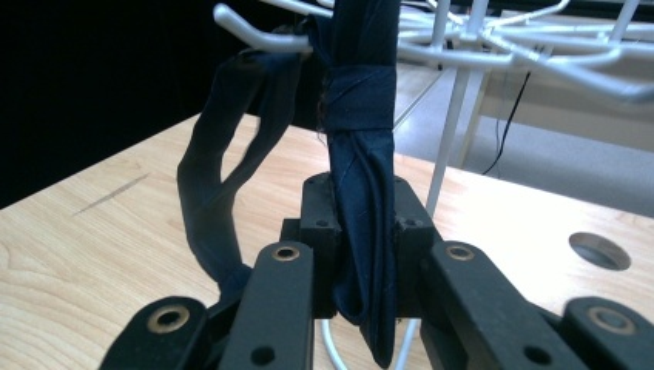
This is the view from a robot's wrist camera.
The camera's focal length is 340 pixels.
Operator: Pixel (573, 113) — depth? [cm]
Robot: Approx. 119.7 centimeters
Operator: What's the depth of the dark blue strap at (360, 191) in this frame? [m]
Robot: Approx. 0.086 meters
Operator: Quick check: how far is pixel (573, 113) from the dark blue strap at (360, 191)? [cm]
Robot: Approx. 144.4 centimeters
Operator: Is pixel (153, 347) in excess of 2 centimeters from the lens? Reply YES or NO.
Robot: YES
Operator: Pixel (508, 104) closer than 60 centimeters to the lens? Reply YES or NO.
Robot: NO
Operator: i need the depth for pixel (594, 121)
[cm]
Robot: Approx. 117.9 centimeters
